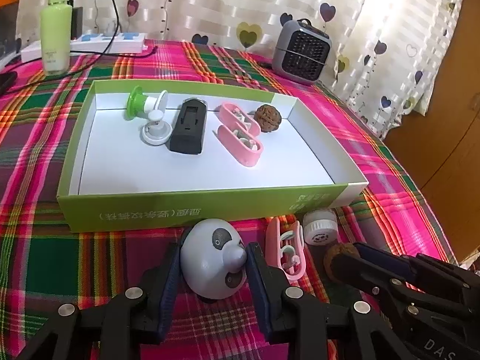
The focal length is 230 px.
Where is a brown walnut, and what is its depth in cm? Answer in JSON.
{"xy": [269, 117], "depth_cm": 22.9}
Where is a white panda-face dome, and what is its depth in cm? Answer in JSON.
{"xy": [213, 265], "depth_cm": 10.8}
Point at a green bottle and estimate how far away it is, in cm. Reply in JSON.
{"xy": [57, 31], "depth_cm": 20.1}
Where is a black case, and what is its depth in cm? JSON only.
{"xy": [189, 127], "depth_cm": 18.2}
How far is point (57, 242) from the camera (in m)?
0.116
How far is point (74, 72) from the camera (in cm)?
25.9
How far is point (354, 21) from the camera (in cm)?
41.9
